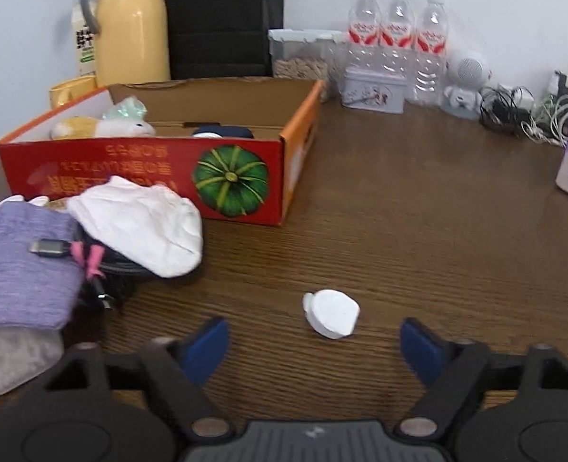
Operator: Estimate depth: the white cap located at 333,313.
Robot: Around 18.6 cm
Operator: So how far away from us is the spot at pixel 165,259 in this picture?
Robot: Around 20.7 cm
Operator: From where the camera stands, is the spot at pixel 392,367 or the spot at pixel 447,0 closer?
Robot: The spot at pixel 392,367
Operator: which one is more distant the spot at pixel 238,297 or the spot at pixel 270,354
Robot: The spot at pixel 238,297
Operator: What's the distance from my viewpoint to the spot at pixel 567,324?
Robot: Around 17.8 cm
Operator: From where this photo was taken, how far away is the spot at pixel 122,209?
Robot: Around 23.2 cm
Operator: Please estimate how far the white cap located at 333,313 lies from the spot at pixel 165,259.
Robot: Around 10.4 cm
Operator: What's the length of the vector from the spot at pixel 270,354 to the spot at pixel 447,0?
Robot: Around 67.6 cm
